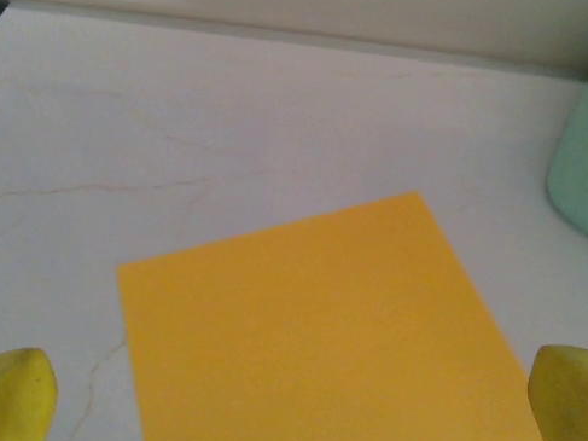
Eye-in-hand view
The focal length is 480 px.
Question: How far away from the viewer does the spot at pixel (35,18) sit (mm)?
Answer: 382

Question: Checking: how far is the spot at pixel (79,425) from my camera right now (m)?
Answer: 0.227

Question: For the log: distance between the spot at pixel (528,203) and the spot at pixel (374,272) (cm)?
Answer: 12.2

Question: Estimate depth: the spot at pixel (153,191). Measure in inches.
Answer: 11.8

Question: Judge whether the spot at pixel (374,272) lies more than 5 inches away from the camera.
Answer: Yep

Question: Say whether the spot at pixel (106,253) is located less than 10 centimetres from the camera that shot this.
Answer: Nope

